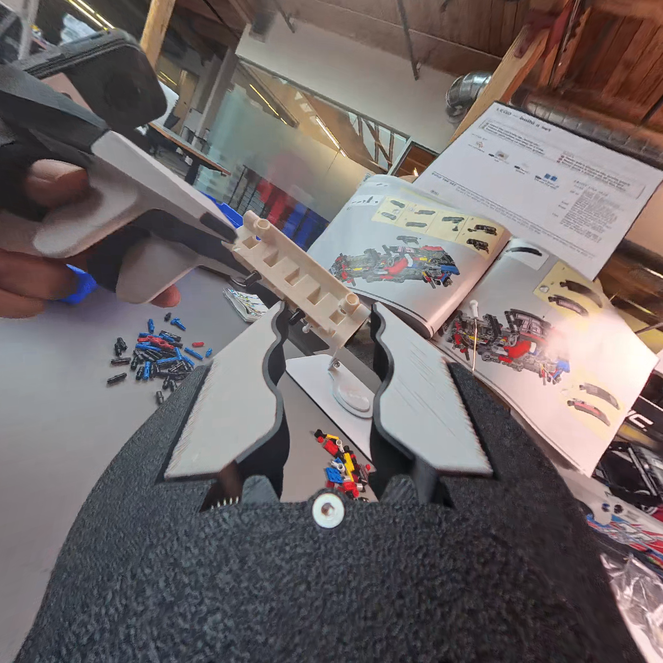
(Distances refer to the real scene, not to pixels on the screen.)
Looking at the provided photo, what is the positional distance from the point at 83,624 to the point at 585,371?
471 millimetres

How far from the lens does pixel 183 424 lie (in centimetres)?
7.2

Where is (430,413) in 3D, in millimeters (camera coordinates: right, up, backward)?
(27, -22, -76)

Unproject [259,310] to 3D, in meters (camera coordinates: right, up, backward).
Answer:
(-0.143, 0.042, -0.553)

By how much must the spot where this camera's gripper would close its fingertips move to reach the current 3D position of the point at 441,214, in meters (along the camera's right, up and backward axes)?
(0.158, 0.153, -0.246)

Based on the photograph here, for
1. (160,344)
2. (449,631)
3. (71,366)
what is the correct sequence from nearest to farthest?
1. (449,631)
2. (71,366)
3. (160,344)

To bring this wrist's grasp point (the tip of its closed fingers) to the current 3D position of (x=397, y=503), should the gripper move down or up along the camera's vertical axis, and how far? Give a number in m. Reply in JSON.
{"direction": "down", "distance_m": 0.047}

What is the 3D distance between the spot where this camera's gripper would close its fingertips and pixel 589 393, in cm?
38.8

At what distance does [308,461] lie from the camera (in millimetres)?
307

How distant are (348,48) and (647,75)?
136.31 inches

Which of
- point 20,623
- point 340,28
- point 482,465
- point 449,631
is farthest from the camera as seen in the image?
point 340,28

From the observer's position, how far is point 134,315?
0.347 metres

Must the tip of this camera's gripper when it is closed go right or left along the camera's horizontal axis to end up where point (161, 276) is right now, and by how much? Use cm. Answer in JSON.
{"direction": "left", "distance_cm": 9.8}

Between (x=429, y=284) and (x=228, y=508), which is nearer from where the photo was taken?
(x=228, y=508)

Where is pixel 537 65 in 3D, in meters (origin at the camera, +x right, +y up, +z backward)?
(1.720, 2.222, -2.323)

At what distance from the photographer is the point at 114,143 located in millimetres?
116

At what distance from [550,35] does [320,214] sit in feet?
10.373

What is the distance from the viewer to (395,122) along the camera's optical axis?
12.373 ft

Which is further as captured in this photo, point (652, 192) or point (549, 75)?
point (549, 75)

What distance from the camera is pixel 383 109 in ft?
12.562

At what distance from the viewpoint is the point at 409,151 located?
3.841m

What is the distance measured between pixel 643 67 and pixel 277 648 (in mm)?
4280

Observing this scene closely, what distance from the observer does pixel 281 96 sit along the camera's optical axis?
15.767ft

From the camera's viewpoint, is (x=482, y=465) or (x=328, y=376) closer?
(x=482, y=465)

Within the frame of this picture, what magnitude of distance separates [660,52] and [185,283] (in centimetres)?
403.0

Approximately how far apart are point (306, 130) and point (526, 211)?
5420mm

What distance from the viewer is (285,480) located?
0.271 m
